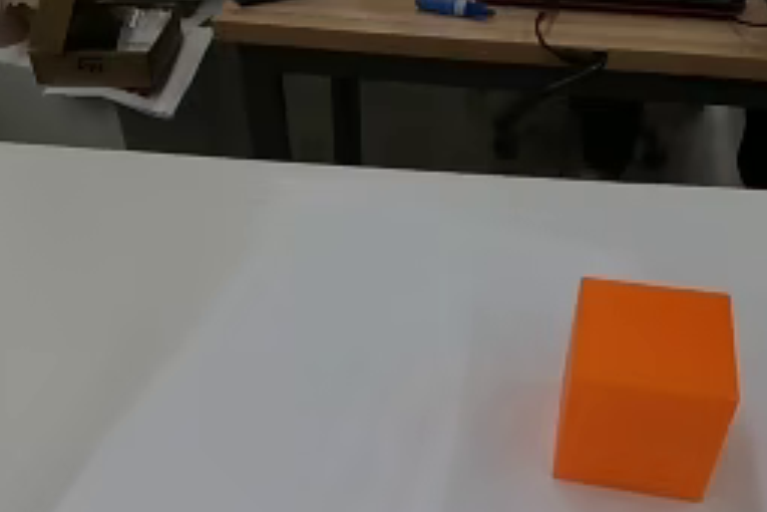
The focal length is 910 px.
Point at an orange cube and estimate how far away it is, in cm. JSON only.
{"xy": [648, 387], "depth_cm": 28.3}
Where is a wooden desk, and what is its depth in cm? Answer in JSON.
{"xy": [404, 25], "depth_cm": 122.8}
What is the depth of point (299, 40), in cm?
124.1
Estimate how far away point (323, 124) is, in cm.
244.8
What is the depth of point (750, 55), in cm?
115.2
